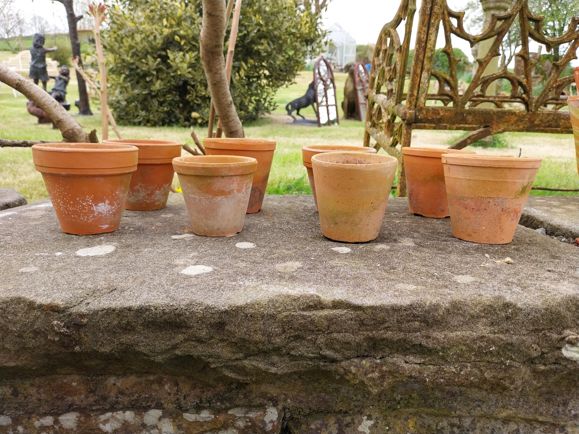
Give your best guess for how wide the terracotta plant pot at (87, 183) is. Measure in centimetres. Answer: 13.8 cm
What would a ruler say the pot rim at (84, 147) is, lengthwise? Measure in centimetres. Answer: 14.2 cm
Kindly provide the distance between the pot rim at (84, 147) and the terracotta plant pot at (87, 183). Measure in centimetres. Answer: 5.7 cm
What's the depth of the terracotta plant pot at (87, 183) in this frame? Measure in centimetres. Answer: 79.6 cm
